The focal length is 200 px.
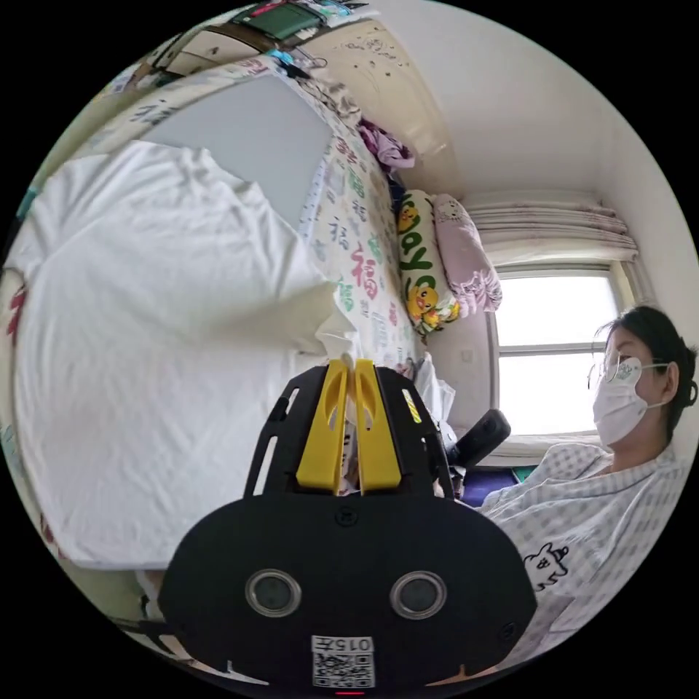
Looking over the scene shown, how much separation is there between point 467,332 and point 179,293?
5.125 feet

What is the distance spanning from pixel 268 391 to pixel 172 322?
0.632ft

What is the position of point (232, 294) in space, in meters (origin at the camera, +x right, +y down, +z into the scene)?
(-0.190, -0.099, 0.280)

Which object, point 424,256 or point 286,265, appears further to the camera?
point 424,256

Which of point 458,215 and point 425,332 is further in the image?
point 425,332

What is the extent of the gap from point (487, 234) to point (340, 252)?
56.03 inches

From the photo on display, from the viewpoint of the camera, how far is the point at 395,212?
3.689ft

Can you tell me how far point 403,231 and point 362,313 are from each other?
2.488 ft

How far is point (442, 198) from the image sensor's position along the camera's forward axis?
39.26 inches

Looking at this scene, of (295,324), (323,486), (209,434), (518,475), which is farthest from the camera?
(518,475)

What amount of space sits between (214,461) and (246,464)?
0.188 ft

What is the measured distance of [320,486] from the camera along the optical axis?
0.197ft

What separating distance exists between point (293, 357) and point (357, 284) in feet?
1.235

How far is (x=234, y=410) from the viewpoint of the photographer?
0.911 ft

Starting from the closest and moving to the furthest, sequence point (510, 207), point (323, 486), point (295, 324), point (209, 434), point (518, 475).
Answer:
point (323, 486), point (209, 434), point (295, 324), point (518, 475), point (510, 207)

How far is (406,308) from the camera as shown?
3.764 ft

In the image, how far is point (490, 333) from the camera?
129.6 cm

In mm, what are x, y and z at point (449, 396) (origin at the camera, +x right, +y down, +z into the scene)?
(362, 147, 710)

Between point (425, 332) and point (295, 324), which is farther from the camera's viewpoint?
point (425, 332)

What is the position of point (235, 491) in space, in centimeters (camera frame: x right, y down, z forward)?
(-19.0, 21.5, 25.5)

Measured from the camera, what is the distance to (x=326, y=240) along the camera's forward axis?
51.3 centimetres

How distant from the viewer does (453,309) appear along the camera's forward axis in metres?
1.042

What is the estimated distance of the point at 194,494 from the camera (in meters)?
0.198
